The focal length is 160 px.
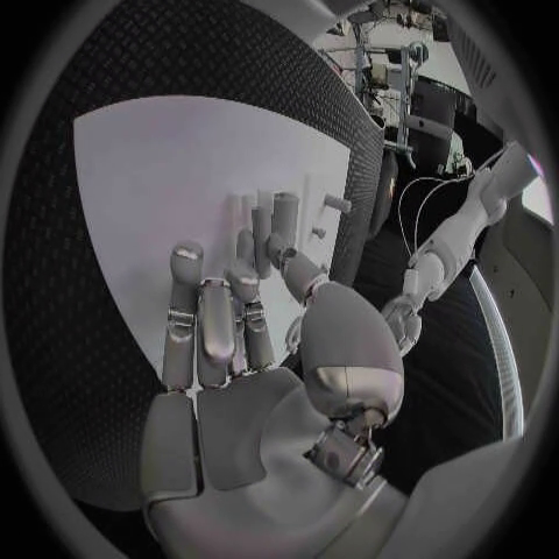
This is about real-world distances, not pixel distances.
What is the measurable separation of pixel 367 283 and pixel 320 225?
5.009 ft

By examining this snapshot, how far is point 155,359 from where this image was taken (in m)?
0.118

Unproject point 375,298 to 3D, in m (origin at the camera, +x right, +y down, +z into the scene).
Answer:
(0.982, 0.157, 1.346)

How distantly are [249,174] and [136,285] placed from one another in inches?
4.79

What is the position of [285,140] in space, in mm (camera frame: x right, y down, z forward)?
(12, -120, 144)

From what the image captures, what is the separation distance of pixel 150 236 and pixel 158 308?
49 millimetres

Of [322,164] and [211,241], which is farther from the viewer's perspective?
[322,164]

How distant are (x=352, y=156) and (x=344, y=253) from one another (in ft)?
0.773

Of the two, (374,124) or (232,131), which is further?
(374,124)

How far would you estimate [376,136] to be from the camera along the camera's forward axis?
37.5 cm

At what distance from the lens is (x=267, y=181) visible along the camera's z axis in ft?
0.487

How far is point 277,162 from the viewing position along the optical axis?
0.149 m

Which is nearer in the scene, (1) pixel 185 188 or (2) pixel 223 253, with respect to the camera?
(1) pixel 185 188

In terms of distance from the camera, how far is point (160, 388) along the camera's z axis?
13.3 cm

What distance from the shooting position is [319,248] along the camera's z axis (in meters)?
0.294

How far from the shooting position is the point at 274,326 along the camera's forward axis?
0.871ft

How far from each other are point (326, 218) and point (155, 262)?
26.8 centimetres

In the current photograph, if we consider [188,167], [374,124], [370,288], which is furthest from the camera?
[370,288]

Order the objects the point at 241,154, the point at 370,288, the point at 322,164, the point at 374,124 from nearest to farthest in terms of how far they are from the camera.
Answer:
the point at 241,154
the point at 322,164
the point at 374,124
the point at 370,288

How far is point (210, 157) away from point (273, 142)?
0.069m

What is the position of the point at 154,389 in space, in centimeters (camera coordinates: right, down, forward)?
(-13.6, 10.0, 12.8)

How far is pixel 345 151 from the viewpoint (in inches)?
9.82

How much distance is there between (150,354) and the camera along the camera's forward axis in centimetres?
11.3
